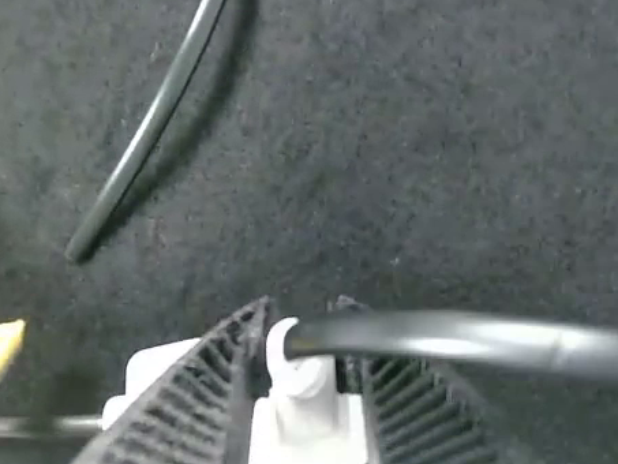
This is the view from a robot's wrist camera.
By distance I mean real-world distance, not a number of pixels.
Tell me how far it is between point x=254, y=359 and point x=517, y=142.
0.070 m

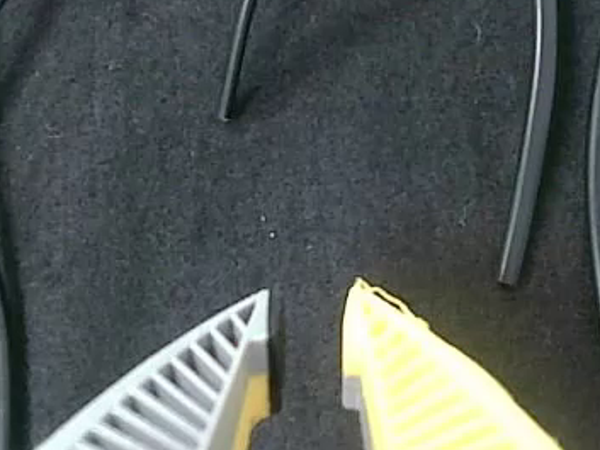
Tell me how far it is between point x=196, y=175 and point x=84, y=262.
0.031 m

